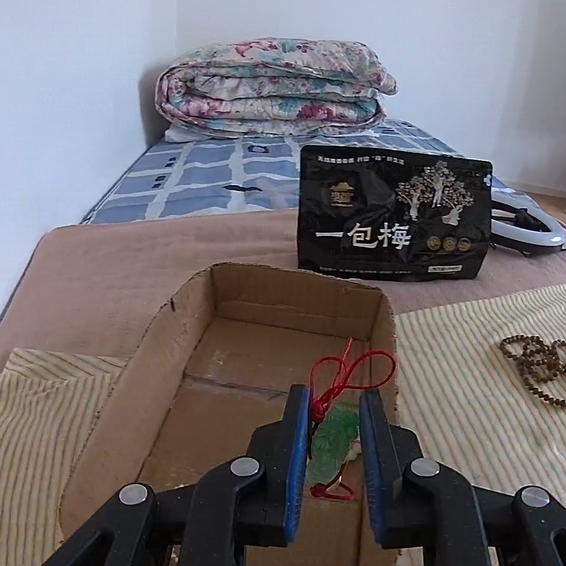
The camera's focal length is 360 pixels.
For a grab at the centre of this view, which way should the robot correct to get the striped cloth at pixel column 450, row 379, right or left?

right

Suppose the photo fades out column by column, beginning on the left. Is the striped cloth at pixel column 450, row 379 gone before the middle of the picture?

no

Pushing the black snack bag at pixel column 378, row 214 rightward: does that bring it nearer the image centre?

no

